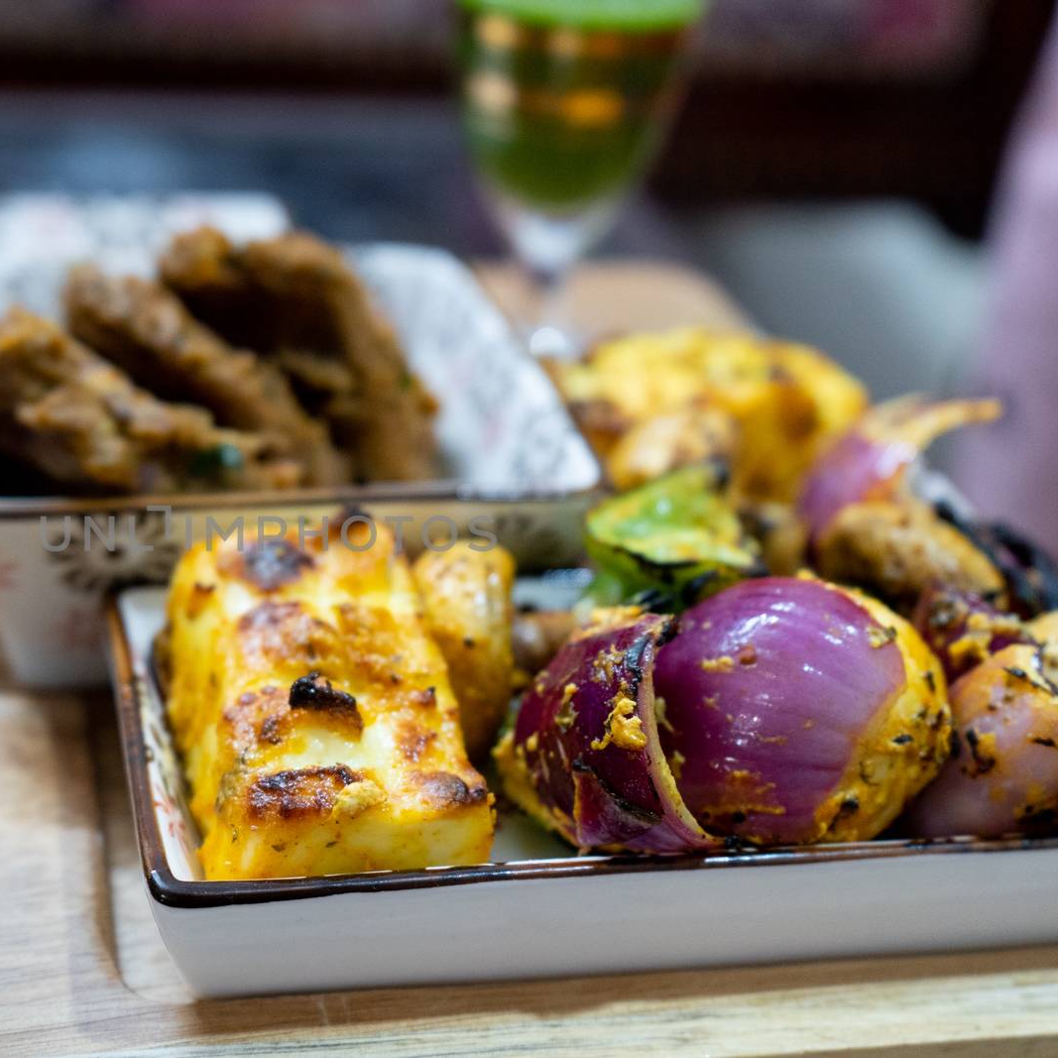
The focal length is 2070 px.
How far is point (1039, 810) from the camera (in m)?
0.301
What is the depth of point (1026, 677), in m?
0.303
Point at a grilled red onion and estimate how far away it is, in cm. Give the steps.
Pixel: (798, 711)
Edge pixels: (655, 676), (947, 746)
Size in pixels = √((947 − 655)² + (746 − 676)²) = 300 px
Real size ≈ 4.3 cm
Distance = focal length × real size / size in pixels = 2070 × 4.3 / 300 = 29.7 cm
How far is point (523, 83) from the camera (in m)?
0.450
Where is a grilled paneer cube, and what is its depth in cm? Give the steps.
Pixel: (317, 713)
Edge pixels: (232, 541), (394, 868)
Size in pixels = √((394 − 232)² + (868 − 541)²) = 365 px
Real size ≈ 5.3 cm
Distance = focal length × real size / size in pixels = 2070 × 5.3 / 365 = 30.1 cm
